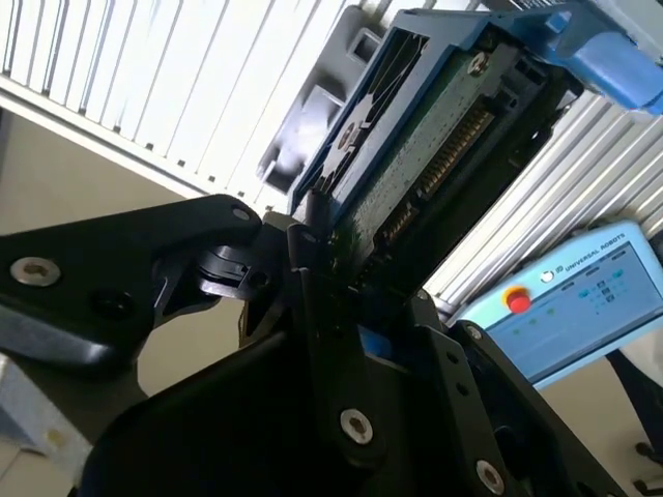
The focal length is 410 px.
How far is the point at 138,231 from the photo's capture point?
88 millimetres

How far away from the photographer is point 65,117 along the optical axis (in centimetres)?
47.9

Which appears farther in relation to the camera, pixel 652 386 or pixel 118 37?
pixel 652 386

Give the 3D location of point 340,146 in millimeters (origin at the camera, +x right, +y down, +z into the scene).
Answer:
(5, -43, 176)

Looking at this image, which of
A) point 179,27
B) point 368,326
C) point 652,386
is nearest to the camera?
point 368,326

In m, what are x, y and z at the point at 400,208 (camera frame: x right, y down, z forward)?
(0.019, -0.010, 0.111)

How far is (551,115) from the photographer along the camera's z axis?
0.095 meters

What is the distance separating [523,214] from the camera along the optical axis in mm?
531

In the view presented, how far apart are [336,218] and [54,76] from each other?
1.586 feet

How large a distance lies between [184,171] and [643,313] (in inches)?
26.18

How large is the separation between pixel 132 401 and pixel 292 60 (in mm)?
445

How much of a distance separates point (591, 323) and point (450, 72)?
608 millimetres

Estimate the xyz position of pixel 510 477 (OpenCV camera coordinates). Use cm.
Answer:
(3.2, 4.1, 7.2)

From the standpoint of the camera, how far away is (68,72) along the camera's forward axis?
45.7cm

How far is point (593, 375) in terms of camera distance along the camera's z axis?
1.918 metres

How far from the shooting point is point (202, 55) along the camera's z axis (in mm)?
447

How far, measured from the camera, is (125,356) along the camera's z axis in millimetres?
66

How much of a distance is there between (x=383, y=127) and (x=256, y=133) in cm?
38.4

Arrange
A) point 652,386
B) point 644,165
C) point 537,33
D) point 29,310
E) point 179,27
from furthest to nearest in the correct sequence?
point 652,386, point 644,165, point 179,27, point 537,33, point 29,310

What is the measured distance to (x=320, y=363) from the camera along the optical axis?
0.251ft

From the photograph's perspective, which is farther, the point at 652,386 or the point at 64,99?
the point at 652,386

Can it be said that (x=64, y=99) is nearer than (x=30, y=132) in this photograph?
Yes

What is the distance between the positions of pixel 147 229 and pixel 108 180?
151.2 cm
